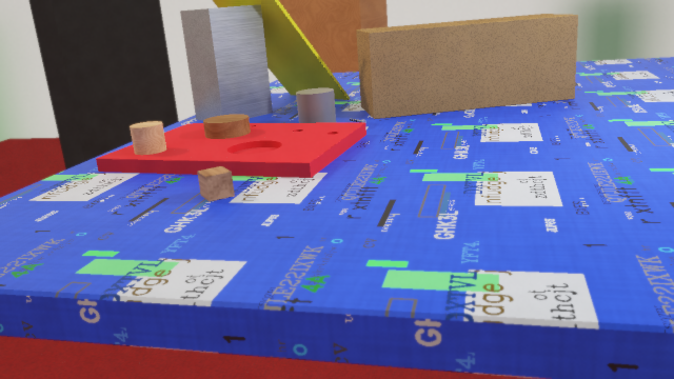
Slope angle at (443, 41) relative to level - 90°
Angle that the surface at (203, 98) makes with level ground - 90°
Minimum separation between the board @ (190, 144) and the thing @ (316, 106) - 2 centimetres
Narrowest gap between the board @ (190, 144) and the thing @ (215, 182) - 4 centimetres
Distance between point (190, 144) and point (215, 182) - 15 centimetres
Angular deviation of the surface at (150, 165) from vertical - 1°
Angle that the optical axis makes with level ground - 18°
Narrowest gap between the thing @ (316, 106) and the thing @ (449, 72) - 5 centimetres
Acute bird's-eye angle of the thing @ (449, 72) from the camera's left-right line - 8°
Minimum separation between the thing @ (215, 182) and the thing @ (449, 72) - 28 centimetres
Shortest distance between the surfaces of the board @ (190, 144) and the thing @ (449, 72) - 8 centimetres
